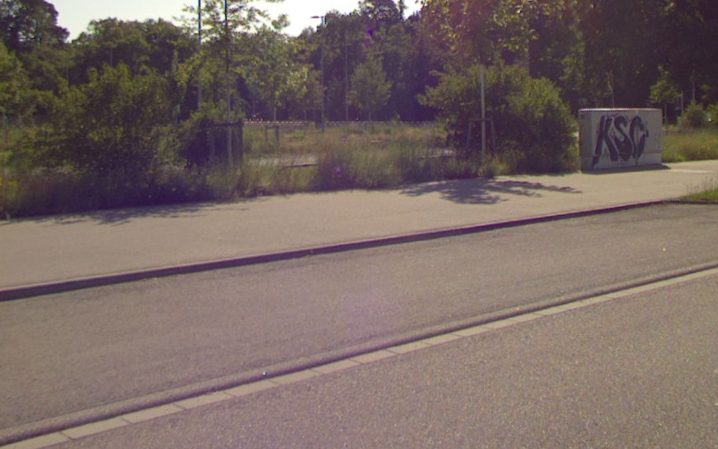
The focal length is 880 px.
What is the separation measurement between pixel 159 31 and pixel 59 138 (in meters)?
3.29

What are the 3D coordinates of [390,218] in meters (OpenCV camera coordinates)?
(0.41, -0.09, 11.54)

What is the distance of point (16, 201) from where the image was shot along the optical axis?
1226 cm

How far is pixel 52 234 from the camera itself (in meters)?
10.2

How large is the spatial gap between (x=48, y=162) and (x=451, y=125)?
11261 mm

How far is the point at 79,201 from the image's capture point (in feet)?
42.1

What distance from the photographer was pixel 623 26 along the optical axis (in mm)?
46604

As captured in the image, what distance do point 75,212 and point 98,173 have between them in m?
1.08

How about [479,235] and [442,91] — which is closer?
[479,235]

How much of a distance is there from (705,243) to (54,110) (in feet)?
32.3

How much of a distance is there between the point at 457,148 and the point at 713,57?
28.0 m

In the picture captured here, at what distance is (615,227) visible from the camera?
11070 millimetres

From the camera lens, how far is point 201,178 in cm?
1403

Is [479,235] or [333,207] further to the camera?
[333,207]

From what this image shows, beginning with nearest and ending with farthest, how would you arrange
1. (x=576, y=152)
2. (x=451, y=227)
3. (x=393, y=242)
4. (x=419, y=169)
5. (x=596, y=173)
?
(x=393, y=242), (x=451, y=227), (x=419, y=169), (x=596, y=173), (x=576, y=152)

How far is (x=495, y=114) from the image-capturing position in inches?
837

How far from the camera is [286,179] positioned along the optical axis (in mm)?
15247

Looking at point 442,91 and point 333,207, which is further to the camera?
point 442,91

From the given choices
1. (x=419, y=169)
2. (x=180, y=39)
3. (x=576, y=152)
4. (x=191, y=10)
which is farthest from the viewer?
(x=576, y=152)

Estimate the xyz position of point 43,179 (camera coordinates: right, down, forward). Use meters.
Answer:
(-4.57, -0.62, 12.71)

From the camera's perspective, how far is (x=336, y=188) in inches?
622

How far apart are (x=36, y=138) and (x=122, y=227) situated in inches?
155

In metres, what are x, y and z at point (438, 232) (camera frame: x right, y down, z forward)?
(0.94, 0.08, 10.49)
